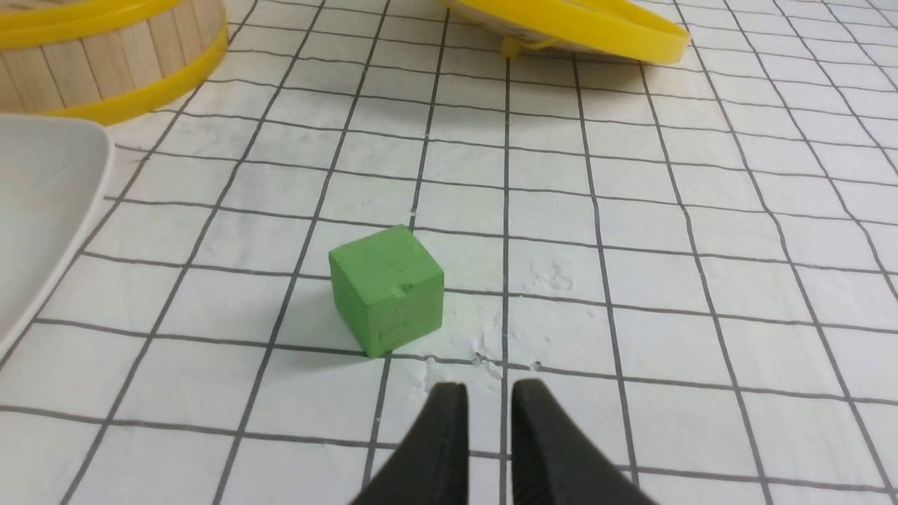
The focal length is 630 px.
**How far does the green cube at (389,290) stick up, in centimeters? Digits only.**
3.6

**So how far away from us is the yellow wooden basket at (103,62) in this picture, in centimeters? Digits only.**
34.0

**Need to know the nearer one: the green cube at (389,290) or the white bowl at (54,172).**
green cube

